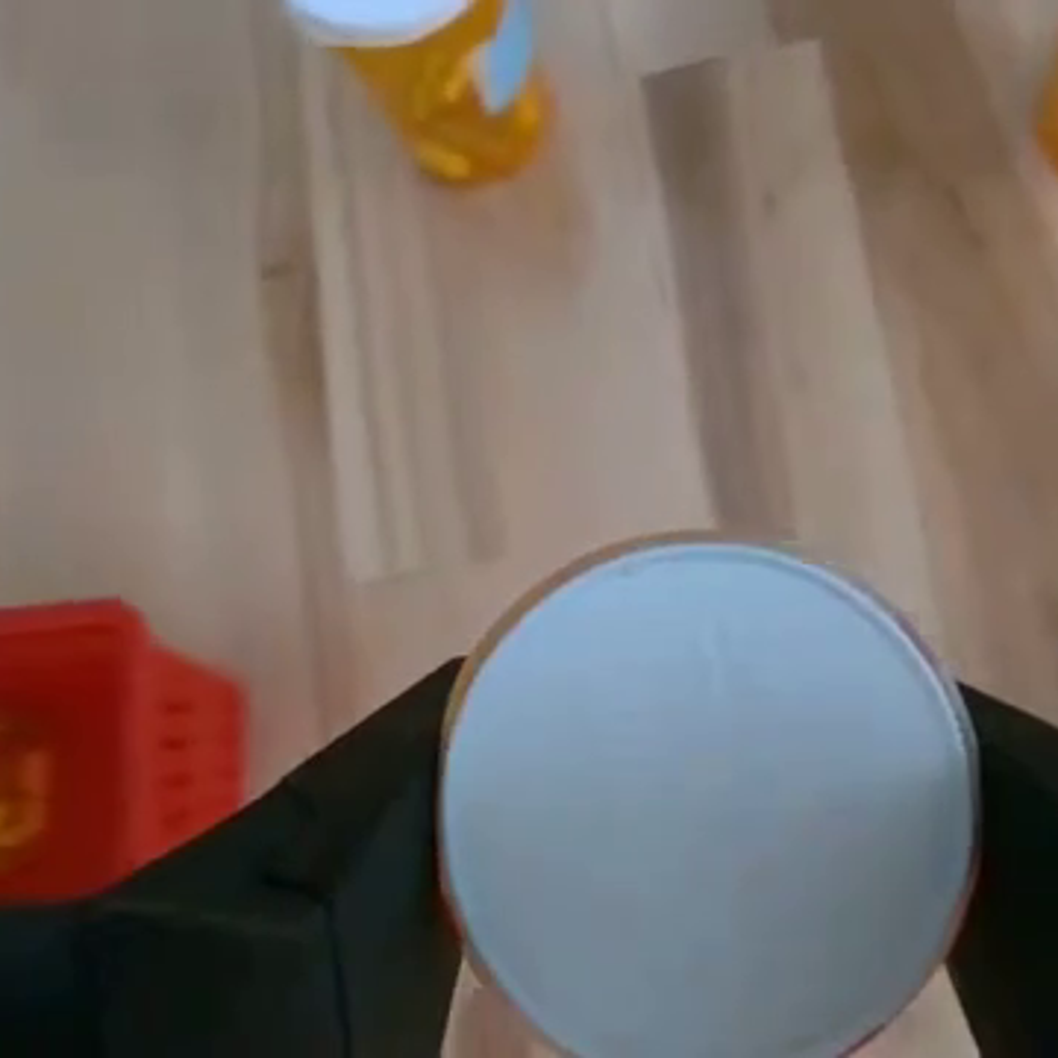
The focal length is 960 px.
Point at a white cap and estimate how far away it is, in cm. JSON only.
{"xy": [712, 774], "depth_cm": 7.9}
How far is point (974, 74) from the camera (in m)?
0.222
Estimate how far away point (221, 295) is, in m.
0.242
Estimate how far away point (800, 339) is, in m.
0.218
